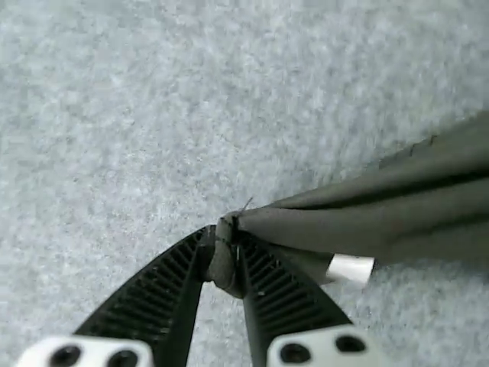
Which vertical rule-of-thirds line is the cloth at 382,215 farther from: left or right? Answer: left
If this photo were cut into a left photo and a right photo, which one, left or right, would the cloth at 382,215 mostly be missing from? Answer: left
